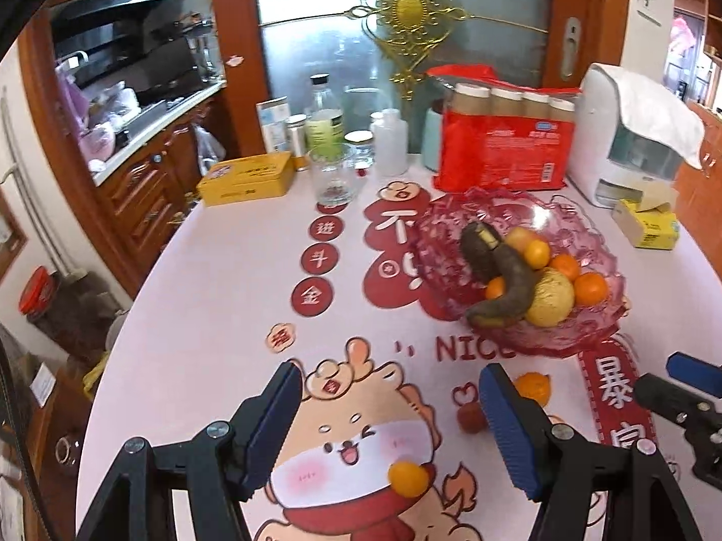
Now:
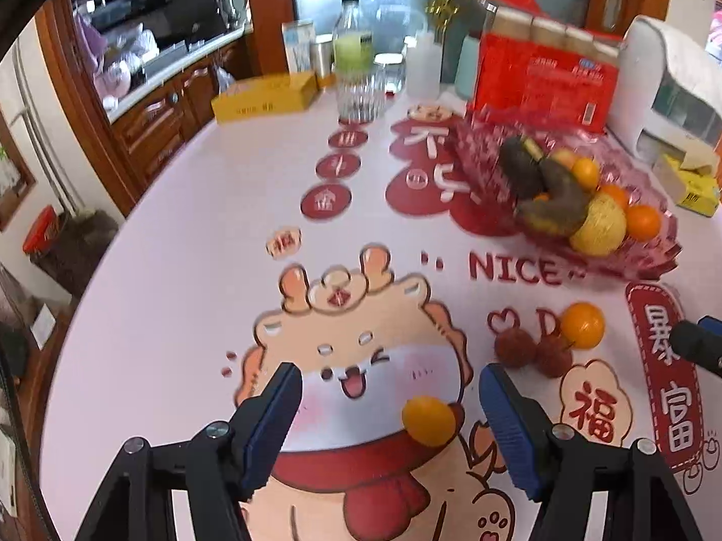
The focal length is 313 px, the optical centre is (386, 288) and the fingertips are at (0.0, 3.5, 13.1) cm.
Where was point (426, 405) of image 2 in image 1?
[405, 467]
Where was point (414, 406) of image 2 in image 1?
[397, 467]
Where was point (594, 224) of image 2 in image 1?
[541, 304]
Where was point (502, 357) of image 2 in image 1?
[464, 425]
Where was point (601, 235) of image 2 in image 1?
[548, 312]
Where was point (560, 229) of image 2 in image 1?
[507, 320]
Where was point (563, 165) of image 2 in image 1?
[515, 250]
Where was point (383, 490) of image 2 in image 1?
[379, 530]
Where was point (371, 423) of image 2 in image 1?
[365, 482]
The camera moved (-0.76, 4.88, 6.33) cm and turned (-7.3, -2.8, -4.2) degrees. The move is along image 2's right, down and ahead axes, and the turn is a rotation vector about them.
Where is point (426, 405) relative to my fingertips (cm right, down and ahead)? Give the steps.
Same point in image 1: (405, 467)
Lens distortion: too large to triangulate
Estimated depth ≈ 18.4 cm
Right of the camera ≈ 2.5 cm
Down from the camera ≈ 7.3 cm
Offset = (right, down, depth) - fingertips = (2.5, 7.3, 18.4) - (0.0, 3.5, 13.1) = (2.5, 3.8, 5.3) cm
Between the fingers? no
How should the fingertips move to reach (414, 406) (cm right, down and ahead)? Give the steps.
Same point in image 1: (397, 467)
Lens distortion: too large to triangulate
Estimated depth ≈ 18.6 cm
Right of the camera ≈ 1.8 cm
Down from the camera ≈ 7.4 cm
Offset = (right, down, depth) - fingertips = (1.8, 7.4, 18.6) - (0.0, 3.5, 13.1) = (1.8, 3.9, 5.5) cm
Between the fingers? no
